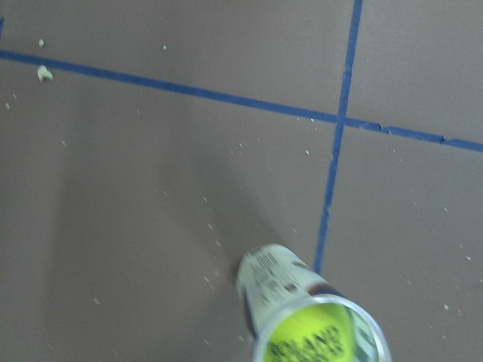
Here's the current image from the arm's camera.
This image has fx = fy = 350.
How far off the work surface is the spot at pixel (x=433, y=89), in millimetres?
Its height is 0 mm.
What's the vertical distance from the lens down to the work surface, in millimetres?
It's 403 mm up.
